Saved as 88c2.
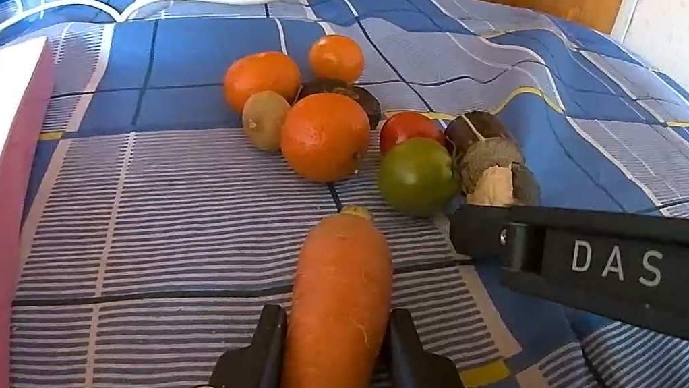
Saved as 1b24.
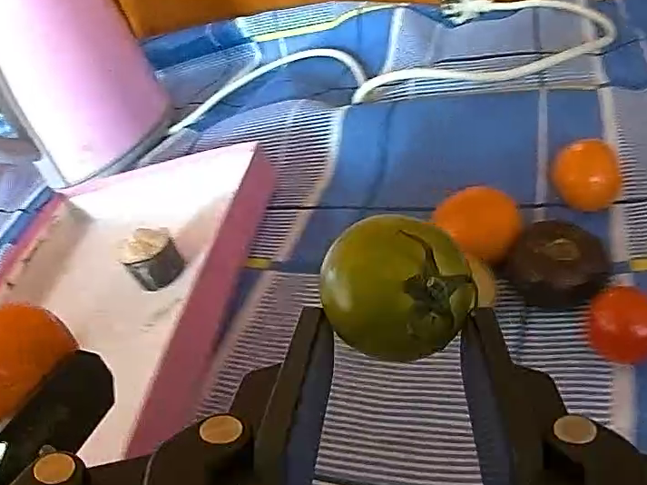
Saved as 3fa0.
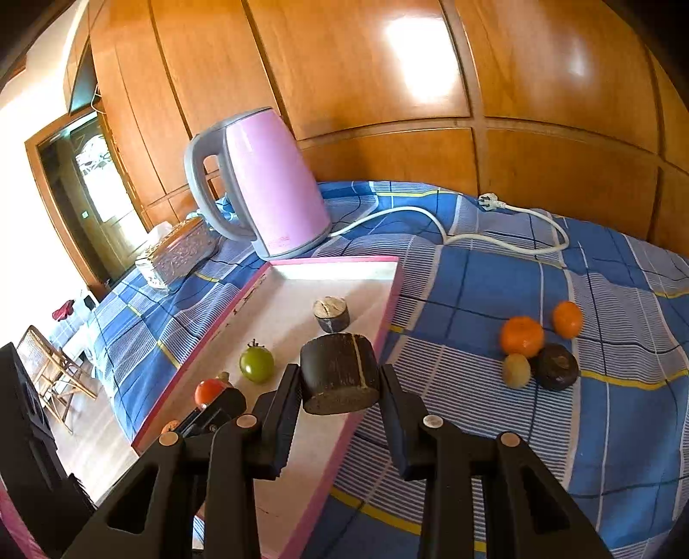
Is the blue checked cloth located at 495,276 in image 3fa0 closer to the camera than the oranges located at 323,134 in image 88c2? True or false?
false

